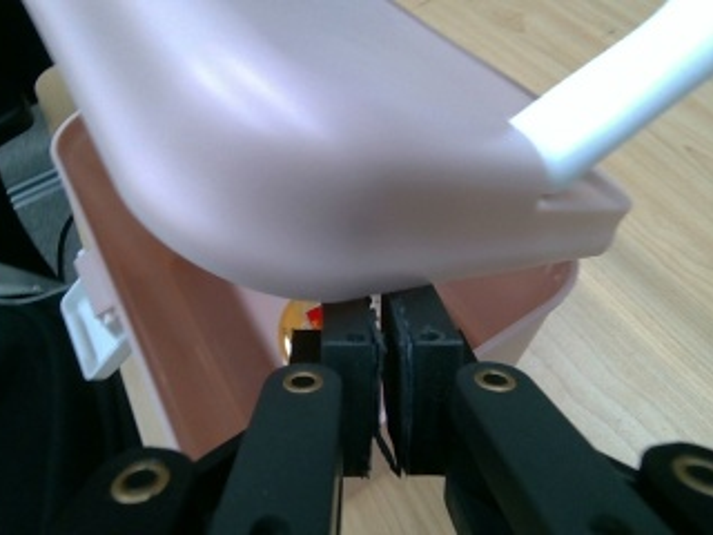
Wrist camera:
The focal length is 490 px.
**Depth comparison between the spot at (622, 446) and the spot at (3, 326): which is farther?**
the spot at (3, 326)

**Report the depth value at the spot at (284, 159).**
71 mm

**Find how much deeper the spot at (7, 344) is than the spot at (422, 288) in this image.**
205 mm

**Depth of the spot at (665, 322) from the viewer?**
293 mm

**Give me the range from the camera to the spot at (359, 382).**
77 mm

